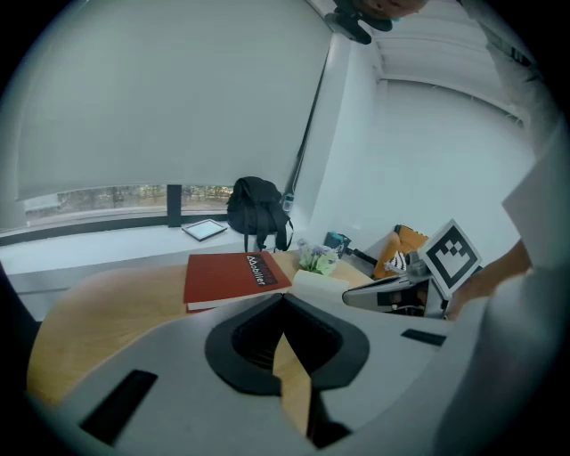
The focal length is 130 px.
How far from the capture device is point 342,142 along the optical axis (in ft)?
3.176

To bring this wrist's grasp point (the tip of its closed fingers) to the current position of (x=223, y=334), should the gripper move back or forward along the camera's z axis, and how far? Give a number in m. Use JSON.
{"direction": "back", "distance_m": 0.058}

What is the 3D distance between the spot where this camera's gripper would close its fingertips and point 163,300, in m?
0.294

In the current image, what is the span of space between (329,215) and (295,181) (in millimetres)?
512

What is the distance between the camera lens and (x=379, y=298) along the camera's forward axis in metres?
0.136

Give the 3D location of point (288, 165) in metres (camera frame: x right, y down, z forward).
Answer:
(0.069, -0.531, 1.019)

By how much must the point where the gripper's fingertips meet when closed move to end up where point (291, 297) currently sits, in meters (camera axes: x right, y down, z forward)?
(0.001, -0.002, -0.016)

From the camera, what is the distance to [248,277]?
0.318 meters

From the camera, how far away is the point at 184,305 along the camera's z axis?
0.227 m

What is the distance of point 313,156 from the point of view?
0.998 m

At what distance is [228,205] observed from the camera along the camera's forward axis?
29.28 inches

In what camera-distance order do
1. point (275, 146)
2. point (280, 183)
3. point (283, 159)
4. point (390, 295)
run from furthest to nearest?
point (280, 183) → point (283, 159) → point (275, 146) → point (390, 295)

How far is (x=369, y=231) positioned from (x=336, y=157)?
1155 mm

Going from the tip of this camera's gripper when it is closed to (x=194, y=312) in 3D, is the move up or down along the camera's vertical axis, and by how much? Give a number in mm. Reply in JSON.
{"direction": "down", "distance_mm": 113}

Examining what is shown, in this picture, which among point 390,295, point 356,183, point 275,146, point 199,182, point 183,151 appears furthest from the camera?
point 356,183

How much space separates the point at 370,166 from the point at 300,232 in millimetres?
1421

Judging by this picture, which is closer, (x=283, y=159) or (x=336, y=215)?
(x=283, y=159)

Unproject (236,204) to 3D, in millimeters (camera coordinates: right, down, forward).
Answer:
(-244, -148, 728)

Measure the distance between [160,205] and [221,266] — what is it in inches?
24.73

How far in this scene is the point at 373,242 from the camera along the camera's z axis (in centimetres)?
159.2

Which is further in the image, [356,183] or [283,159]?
[356,183]

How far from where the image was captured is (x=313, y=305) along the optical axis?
0.082m

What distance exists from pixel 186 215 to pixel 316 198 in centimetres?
92.0

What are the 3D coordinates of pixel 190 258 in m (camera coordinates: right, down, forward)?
(-0.242, 0.076, 0.320)

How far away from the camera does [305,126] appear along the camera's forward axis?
0.944 meters

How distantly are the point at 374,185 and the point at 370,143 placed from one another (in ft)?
1.950

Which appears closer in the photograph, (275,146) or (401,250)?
(275,146)
